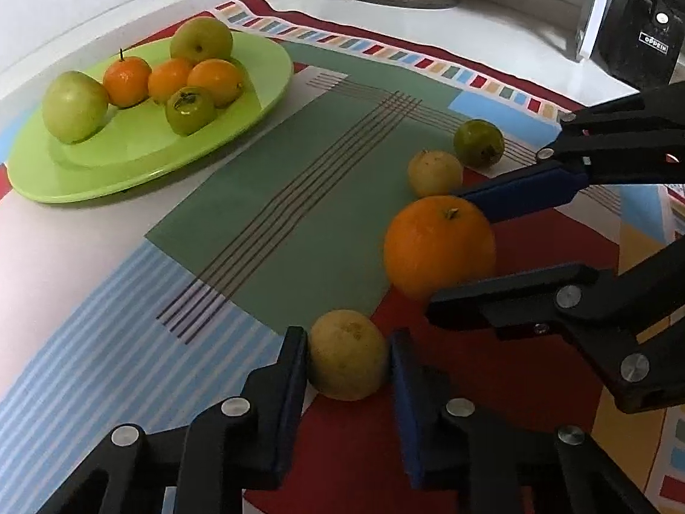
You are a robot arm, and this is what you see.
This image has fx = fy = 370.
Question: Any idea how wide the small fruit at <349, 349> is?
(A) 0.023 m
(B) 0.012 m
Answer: A

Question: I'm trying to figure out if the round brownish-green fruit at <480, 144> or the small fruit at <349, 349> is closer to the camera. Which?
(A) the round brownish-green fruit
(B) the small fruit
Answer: B

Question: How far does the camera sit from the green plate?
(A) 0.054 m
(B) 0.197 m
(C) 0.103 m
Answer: B

